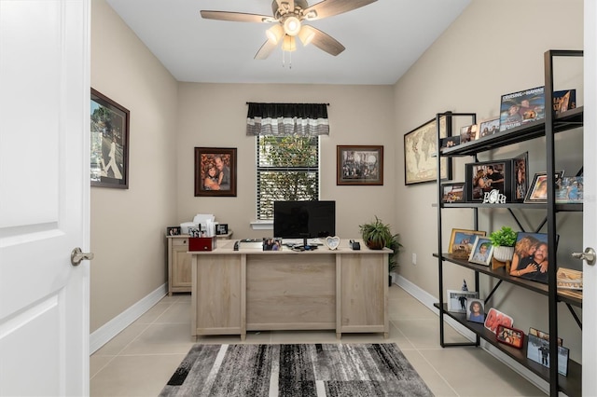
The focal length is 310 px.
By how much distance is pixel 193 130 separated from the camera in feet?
14.5

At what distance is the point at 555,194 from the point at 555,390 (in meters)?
0.95

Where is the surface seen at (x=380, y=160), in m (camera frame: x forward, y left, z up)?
(4.54, -1.21, 0.56)

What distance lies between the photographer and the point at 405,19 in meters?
2.92

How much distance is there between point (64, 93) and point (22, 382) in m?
0.90

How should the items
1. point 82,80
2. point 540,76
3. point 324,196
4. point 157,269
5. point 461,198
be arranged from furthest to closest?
1. point 324,196
2. point 157,269
3. point 461,198
4. point 540,76
5. point 82,80

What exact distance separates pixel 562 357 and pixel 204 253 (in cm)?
243

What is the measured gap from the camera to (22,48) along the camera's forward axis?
86 centimetres

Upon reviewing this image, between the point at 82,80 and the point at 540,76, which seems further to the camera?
the point at 540,76

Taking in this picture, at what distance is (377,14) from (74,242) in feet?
9.76

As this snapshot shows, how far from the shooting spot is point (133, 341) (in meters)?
2.64

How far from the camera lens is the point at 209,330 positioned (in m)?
2.65

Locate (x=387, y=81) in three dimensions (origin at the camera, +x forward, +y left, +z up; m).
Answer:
(4.42, -1.28, 1.68)

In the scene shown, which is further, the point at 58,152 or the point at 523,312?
the point at 523,312

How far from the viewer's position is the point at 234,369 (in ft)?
7.18

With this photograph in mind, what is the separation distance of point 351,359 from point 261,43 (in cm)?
320

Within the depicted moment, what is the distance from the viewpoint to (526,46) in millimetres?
2121

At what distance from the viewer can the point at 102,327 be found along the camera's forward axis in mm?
2566

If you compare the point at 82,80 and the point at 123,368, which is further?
the point at 123,368

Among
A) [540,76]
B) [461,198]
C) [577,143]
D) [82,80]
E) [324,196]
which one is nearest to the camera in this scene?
[82,80]

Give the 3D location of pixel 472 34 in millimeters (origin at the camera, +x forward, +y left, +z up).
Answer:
(2688, -1523, 1433)

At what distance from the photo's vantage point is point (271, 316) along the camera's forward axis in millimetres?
2734

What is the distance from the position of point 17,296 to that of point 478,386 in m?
2.45
